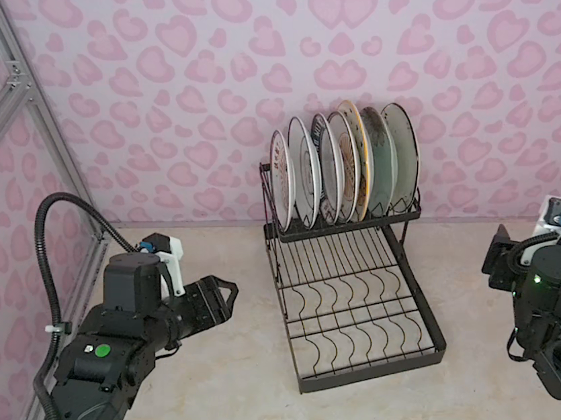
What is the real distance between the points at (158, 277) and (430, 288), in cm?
68.4
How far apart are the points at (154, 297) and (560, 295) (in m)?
0.447
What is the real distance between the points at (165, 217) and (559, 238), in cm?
93.9
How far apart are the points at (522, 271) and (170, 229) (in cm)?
85.7
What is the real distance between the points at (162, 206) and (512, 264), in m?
0.872
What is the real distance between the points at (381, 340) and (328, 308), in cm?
13.1
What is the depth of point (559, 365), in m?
0.537
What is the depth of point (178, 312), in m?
0.644
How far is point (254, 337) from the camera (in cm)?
103.1
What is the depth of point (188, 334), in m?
0.672
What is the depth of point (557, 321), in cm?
54.5
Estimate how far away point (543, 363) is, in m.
0.544
